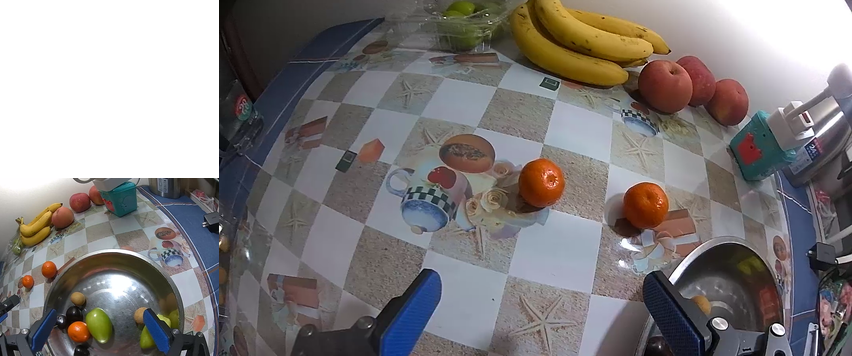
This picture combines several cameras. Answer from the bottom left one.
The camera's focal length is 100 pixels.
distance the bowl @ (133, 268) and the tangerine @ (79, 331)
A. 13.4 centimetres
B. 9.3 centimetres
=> A.
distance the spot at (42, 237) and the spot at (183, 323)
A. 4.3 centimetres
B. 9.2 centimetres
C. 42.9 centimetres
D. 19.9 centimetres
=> C.
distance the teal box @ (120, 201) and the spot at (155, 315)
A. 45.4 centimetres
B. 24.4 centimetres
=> B.
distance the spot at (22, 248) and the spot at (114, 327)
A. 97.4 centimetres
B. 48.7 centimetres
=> B.
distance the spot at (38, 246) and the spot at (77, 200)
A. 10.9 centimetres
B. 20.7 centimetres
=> B.
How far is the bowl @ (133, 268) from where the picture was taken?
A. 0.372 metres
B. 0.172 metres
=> B.
